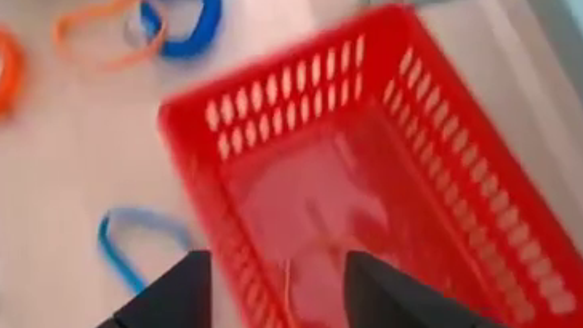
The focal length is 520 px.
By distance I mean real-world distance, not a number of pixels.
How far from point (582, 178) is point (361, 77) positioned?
11.1cm

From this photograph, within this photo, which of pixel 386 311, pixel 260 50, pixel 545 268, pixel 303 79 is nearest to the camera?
pixel 386 311

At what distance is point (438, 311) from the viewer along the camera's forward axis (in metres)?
0.078

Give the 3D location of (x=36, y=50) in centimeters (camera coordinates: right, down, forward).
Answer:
(-14.2, -6.3, 27.7)

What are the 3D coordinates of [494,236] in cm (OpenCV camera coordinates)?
(8.2, 3.0, 21.9)

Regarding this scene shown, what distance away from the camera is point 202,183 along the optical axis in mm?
212

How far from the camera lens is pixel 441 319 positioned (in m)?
0.076

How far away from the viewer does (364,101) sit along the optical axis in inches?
10.13

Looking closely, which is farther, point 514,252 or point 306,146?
point 306,146

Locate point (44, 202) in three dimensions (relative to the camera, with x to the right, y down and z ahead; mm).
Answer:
(-123, 19, 246)

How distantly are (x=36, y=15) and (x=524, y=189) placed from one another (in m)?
0.263

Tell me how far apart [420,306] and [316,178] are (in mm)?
169

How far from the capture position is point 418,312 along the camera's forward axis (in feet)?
0.253

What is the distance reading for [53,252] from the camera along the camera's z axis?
0.781 feet

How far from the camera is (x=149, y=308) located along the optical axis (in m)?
0.074

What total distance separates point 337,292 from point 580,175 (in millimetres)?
125

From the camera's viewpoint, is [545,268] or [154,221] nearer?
[545,268]

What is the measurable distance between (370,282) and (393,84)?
0.546ft

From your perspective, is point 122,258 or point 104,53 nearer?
point 122,258

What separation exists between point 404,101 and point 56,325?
0.189m

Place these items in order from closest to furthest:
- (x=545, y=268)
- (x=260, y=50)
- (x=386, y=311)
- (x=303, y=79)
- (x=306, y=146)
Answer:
(x=386, y=311), (x=545, y=268), (x=303, y=79), (x=306, y=146), (x=260, y=50)

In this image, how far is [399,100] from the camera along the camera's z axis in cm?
24.4

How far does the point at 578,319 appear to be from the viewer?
18.6 centimetres
